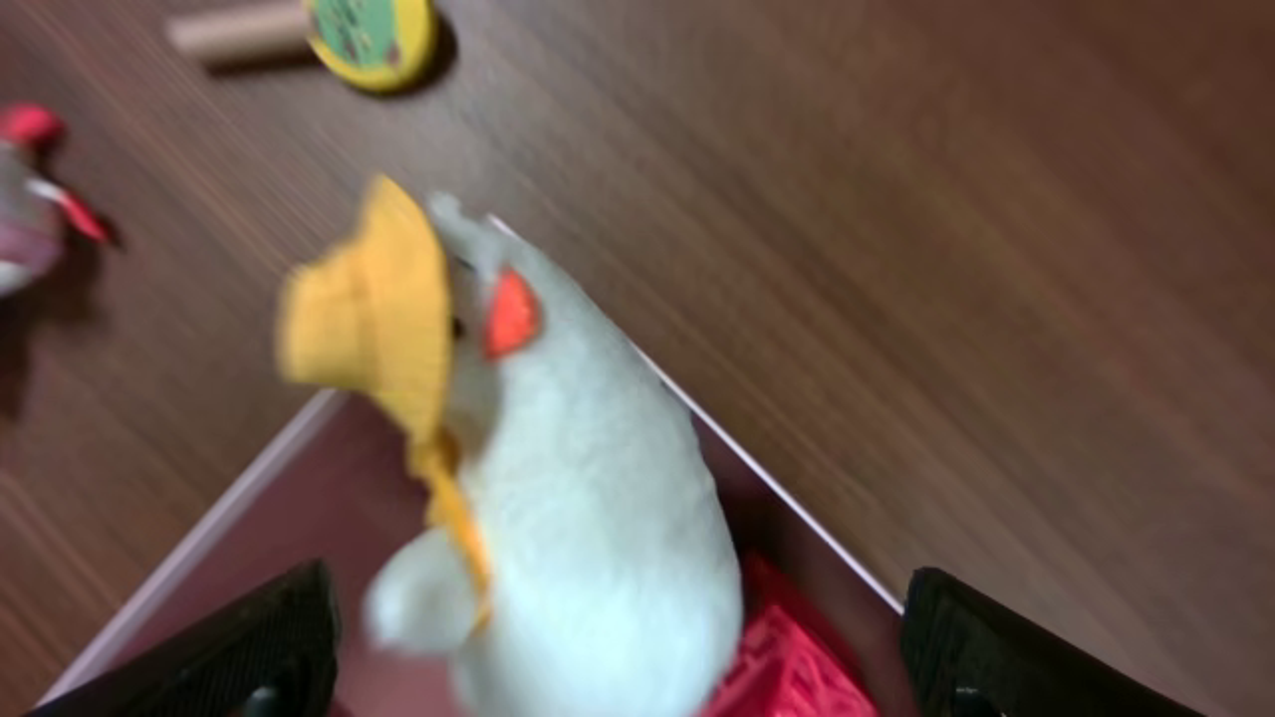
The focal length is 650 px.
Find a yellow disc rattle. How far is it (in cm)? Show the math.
Location: (369, 36)
Endpoints: (174, 45), (433, 45)
Apparent size = 433 − 174 = 259 px
Physical size ≈ 10.2 cm
Distance = focal length × physical size ÷ apparent size = 650 × 10.2 ÷ 259 = 25.6 cm
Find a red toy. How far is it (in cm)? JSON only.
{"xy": [36, 200], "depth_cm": 24.0}
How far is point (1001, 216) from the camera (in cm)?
24.5
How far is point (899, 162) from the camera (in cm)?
24.6
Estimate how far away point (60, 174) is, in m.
0.261
